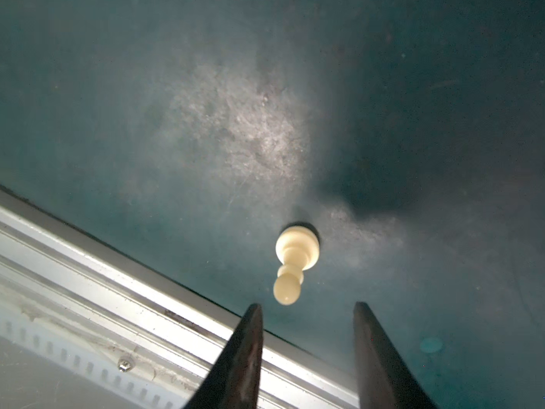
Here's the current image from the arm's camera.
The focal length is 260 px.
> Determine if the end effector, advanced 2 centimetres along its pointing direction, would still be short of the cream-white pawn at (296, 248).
yes
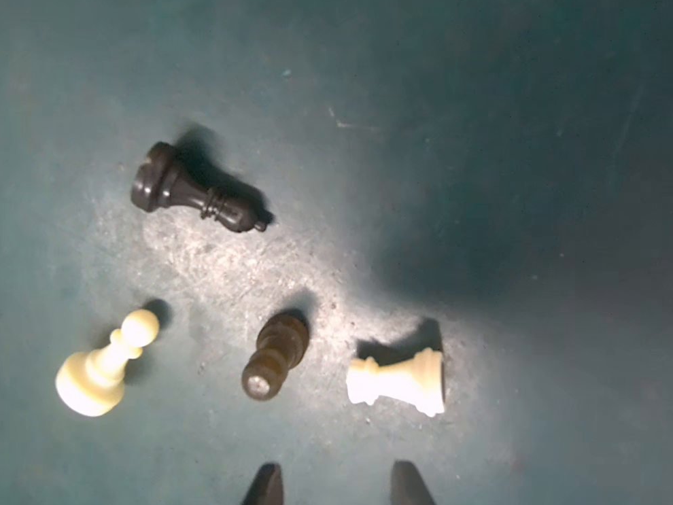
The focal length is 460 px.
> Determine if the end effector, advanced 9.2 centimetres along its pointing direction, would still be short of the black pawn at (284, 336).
no
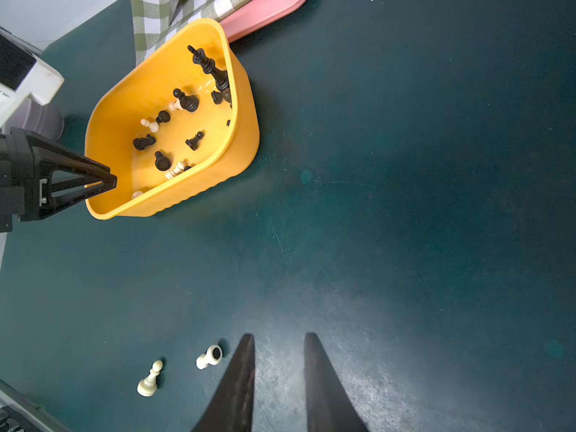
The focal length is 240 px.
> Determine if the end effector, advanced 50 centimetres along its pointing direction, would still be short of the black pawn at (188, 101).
no
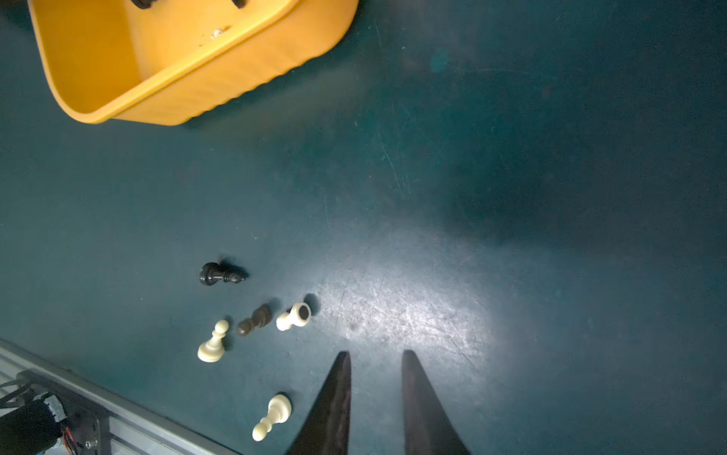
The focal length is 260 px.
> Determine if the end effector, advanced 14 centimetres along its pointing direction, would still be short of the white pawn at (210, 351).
no
